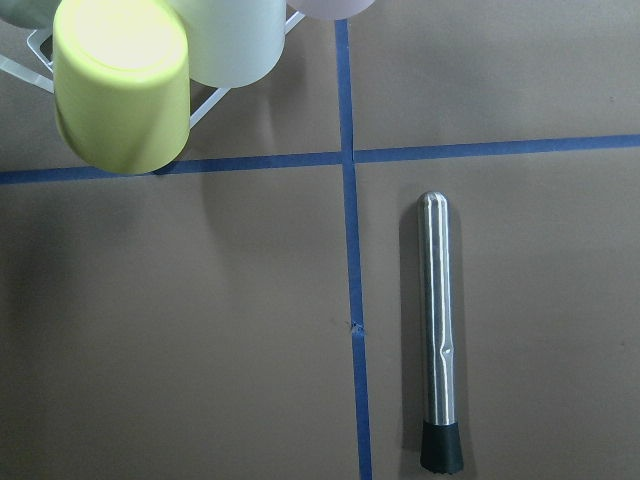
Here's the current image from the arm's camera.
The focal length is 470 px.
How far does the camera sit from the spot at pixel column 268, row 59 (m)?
0.268 meters
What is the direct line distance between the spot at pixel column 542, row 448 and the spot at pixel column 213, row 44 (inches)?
14.6 inches
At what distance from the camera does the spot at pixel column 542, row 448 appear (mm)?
363 millimeters
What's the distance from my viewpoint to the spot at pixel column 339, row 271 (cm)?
36.0 centimeters
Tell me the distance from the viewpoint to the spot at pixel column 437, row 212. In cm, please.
34.3 centimeters
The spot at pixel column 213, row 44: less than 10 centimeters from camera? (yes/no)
No
